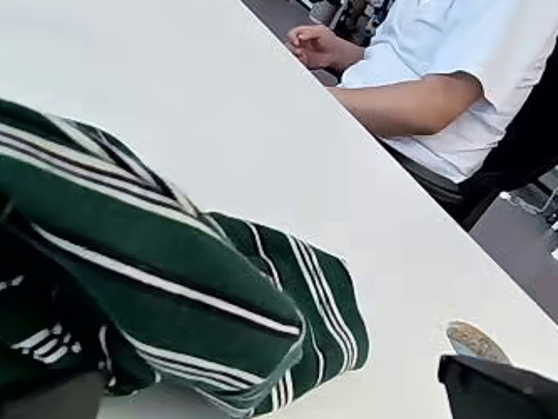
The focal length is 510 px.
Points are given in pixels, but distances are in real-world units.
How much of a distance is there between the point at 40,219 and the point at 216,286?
4.3 centimetres

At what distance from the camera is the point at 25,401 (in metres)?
0.071

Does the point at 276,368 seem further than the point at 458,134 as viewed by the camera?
No

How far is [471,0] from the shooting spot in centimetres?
98.9

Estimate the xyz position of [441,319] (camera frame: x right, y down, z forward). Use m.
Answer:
(0.109, 0.073, 0.330)

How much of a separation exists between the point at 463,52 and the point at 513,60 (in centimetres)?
8.9

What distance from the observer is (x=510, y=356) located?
331 mm

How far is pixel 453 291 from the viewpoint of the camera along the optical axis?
0.369 meters

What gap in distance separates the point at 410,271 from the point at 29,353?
0.276m

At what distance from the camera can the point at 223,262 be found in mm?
130

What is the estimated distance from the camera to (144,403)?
6.85 inches

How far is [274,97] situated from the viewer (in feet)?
1.686

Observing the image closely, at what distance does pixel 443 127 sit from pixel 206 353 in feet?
3.041

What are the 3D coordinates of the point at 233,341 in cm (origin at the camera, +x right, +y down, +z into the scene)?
(-1.3, 3.5, 13.3)

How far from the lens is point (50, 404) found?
0.076m

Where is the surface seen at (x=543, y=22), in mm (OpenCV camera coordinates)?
(467, -322, 964)

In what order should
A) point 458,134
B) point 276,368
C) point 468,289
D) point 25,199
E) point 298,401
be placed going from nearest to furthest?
point 25,199 → point 276,368 → point 298,401 → point 468,289 → point 458,134

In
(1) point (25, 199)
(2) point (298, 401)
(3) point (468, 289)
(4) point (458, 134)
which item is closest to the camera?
(1) point (25, 199)

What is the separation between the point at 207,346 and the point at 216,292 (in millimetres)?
16

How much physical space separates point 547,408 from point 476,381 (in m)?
0.019

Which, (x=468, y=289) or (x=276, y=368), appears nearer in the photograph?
(x=276, y=368)

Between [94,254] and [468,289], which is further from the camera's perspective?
[468,289]

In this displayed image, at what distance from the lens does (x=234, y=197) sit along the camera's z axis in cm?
33.3
